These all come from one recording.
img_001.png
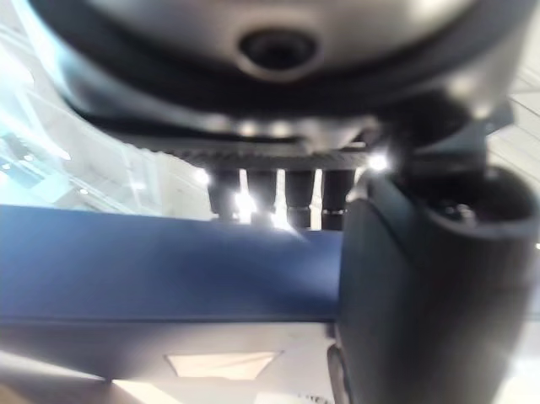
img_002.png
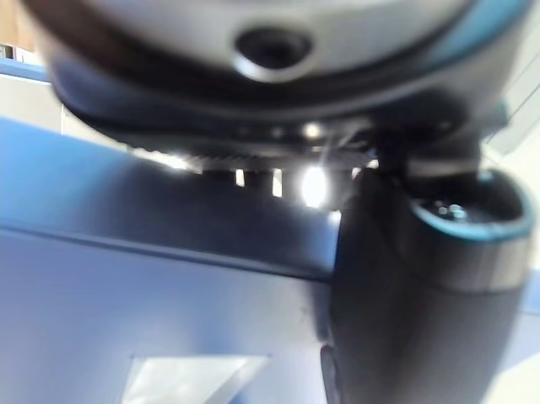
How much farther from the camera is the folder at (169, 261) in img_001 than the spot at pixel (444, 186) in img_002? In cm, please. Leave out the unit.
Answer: 3.1
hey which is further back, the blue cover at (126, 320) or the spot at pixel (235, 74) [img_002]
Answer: blue cover at (126, 320)
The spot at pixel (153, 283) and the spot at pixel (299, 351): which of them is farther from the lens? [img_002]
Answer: spot at pixel (299, 351)
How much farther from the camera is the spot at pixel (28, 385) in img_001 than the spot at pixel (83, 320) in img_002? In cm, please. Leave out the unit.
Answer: 3.2
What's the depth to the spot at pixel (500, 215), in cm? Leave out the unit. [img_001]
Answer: 4.4
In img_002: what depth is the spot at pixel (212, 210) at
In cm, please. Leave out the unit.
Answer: 7.7
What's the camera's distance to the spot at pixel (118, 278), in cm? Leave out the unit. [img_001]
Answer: 7.8
